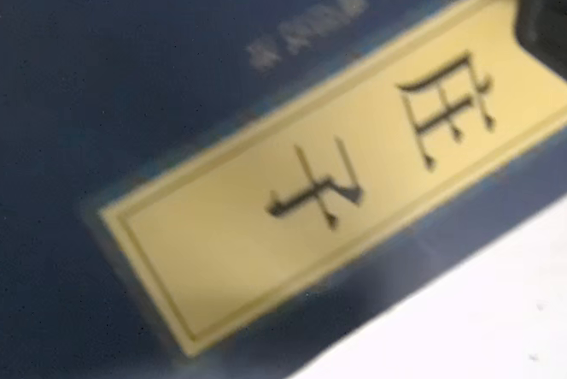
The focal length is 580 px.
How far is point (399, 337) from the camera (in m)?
0.129
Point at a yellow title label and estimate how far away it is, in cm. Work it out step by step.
Pixel: (307, 187)
Edges: (308, 90), (392, 235)
Size in pixels = √((392 − 308)² + (235 − 90)²) = 168 px
Real size ≈ 3.0 cm
Depth = focal length × real size / size in pixels = 580 × 3.0 / 168 = 10.4 cm
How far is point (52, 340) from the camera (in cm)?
9.3
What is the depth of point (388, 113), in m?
0.095
